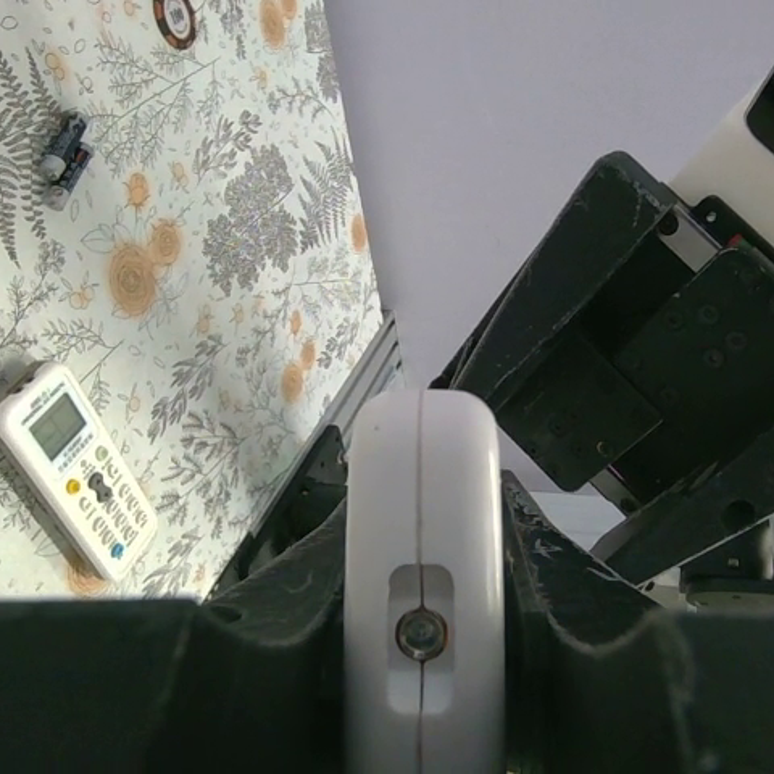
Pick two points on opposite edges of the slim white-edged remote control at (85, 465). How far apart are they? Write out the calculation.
Actual size ~ 4.8 cm
Edge pixels: (39, 494), (115, 447)
Apparent size = sqrt((115 - 39)**2 + (494 - 447)**2) = 89 px
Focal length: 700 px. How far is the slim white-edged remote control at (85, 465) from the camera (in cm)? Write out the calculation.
Distance from the camera = focal length * actual size / apparent size = 700 * 4.8 / 89 = 37.8 cm
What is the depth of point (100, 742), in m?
0.032
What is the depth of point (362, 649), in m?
0.067
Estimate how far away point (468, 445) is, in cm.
7.4
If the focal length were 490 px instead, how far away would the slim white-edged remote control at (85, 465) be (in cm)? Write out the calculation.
Distance from the camera = focal length * actual size / apparent size = 490 * 4.8 / 89 = 26.4 cm
